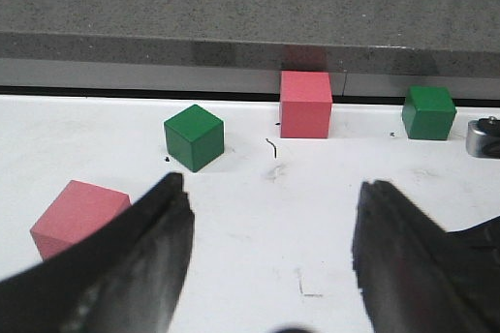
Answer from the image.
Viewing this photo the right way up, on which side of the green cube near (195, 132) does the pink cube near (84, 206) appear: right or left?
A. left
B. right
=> A. left
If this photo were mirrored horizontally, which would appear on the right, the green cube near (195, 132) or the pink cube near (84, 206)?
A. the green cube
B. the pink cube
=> B. the pink cube
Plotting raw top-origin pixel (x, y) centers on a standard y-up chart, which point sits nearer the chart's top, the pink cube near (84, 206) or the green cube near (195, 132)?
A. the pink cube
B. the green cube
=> A. the pink cube
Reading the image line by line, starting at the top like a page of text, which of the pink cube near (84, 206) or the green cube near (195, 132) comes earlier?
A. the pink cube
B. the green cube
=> B. the green cube
